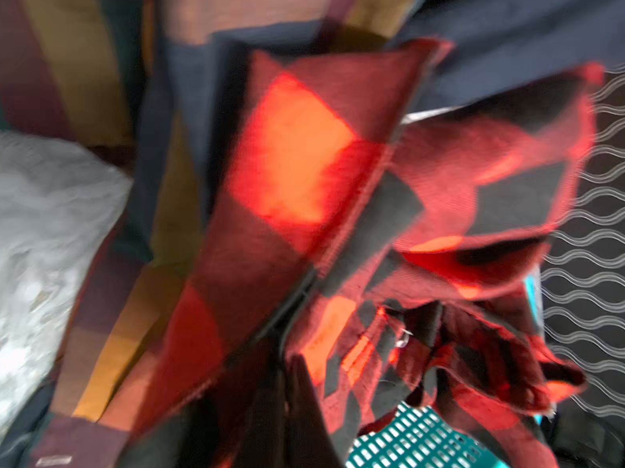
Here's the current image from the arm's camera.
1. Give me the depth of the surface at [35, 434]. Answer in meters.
0.154
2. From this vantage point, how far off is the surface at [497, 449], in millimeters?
246
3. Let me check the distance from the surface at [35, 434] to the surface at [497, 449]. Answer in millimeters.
339
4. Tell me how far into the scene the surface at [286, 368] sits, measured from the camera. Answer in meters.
0.089
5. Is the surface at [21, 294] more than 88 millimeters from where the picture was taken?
Yes
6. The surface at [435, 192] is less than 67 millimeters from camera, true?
No
